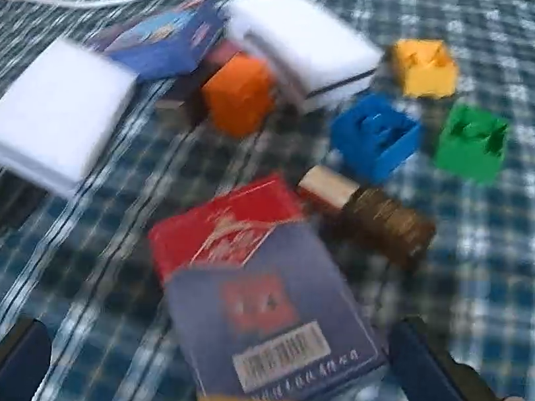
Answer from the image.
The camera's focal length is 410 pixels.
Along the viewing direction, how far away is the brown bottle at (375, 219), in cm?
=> It's about 14.7 centimeters away.
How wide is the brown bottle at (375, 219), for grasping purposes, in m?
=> Something like 0.023 meters.
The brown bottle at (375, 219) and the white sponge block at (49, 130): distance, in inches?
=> Estimated: 6.1 inches.
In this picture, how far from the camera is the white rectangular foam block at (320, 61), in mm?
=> Roughly 194 millimeters from the viewpoint.
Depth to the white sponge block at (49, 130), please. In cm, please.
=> 18.7 centimeters, roughly.
